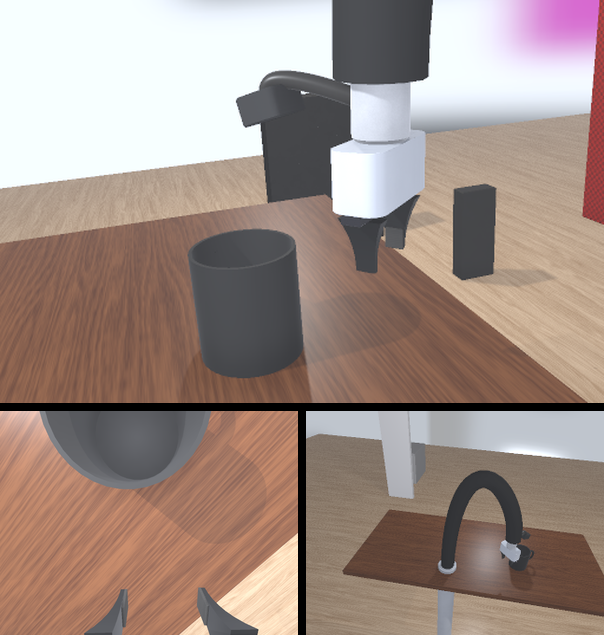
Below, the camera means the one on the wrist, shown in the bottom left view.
**How far does pixel (105,541) lie from the point of view of this shot (inches)? Number only.**
8.4

**What distance separates pixel (293,411) from pixel (260,612) (inches)? Number only.**
54.2

**Could you figure out which of pixel (24,593) and pixel (49,449) is farther away?**
pixel (24,593)

**Estimate the distance from the camera to pixel (260,612). Give it in inches. Number only.**
46.7

**Depth to pixel (167,490), please. Give it in inches. Number only.**
7.8

**Pixel (150,621) — depth (inches)? Number only.**
9.6

